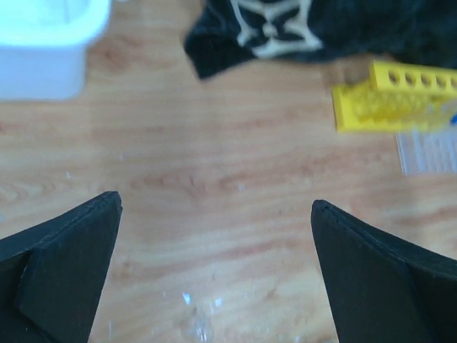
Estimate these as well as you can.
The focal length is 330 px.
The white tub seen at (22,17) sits 40 centimeters from the gripper's fingertips.
